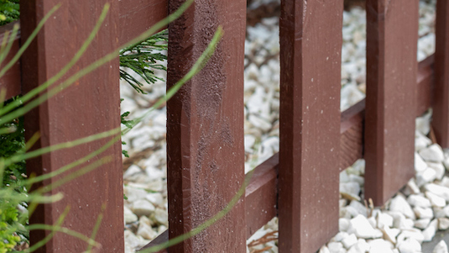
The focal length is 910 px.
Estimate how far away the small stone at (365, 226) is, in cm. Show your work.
Opposite edges: (356, 215), (379, 237)
Real size ≈ 7.7 cm
Size in pixels = √((379 − 356)² + (237 − 215)²) = 32 px
Depth = focal length × real size ÷ size in pixels = 910 × 7.7 ÷ 32 = 219.0 cm
